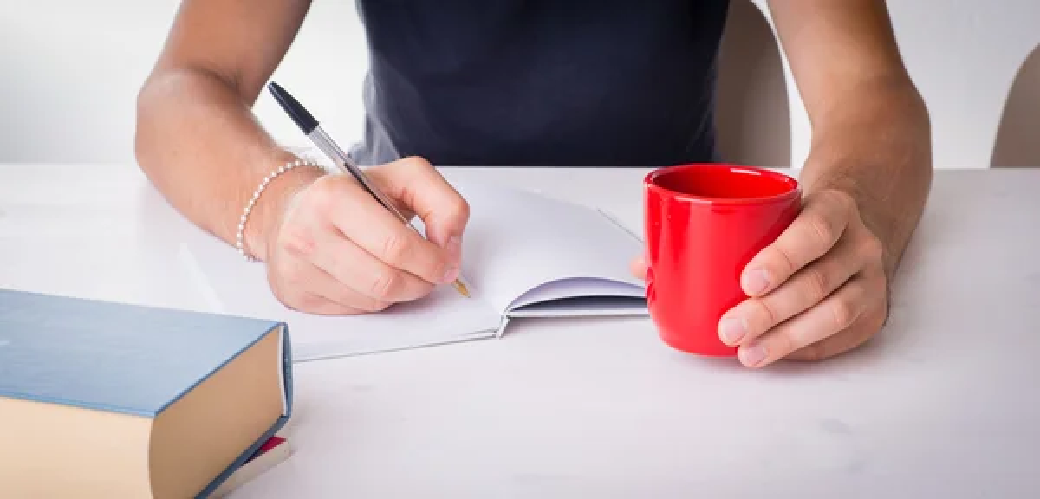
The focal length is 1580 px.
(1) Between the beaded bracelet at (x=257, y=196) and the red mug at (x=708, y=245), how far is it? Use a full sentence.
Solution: A straight line from the red mug at (x=708, y=245) to the beaded bracelet at (x=257, y=196) would be 0.299 m long.
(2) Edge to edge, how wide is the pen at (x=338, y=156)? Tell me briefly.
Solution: The pen at (x=338, y=156) is approximately 0.007 m in width.
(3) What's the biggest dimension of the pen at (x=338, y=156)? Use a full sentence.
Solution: In the real world, the longest dimension of the pen at (x=338, y=156) is about 0.155 m.
